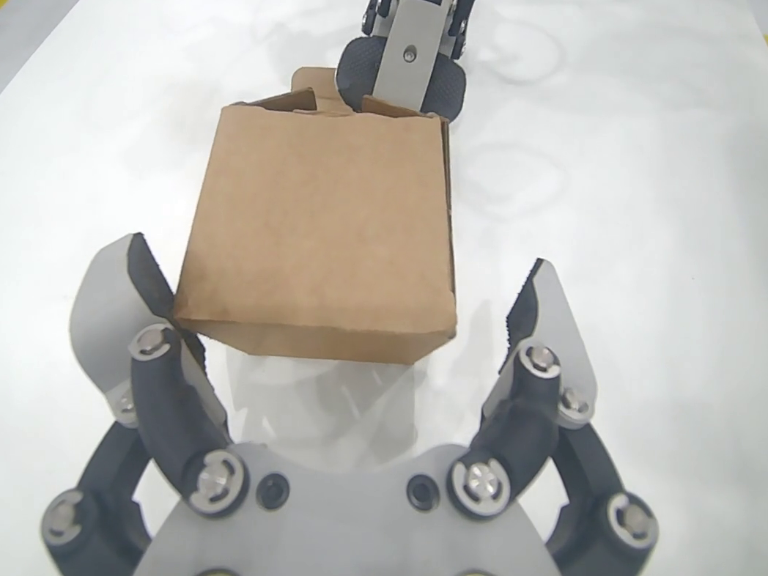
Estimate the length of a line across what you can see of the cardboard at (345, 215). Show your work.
Real span ≈ 7.8 cm
Endpoints: (198, 206), (450, 222)
Span in the image = √((450 - 198)² + (222 - 206)²) = 253 px
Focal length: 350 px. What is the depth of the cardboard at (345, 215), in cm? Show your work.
Distance from the camera = focal length · real span / span in the image = 350 · 7.8 / 253 = 10.8 cm
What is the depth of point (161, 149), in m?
0.220
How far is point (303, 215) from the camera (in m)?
0.108
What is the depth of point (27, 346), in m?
0.170
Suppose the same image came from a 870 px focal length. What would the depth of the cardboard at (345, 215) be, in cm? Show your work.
Distance from the camera = focal length · real span / span in the image = 870 · 7.8 / 253 = 26.8 cm
